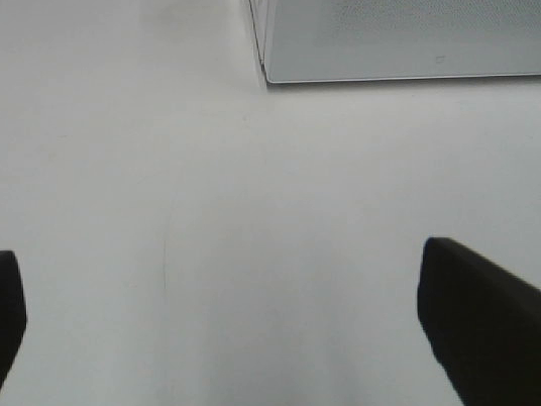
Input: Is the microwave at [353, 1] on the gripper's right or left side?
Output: right
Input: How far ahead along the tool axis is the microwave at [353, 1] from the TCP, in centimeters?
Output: 37.5 cm
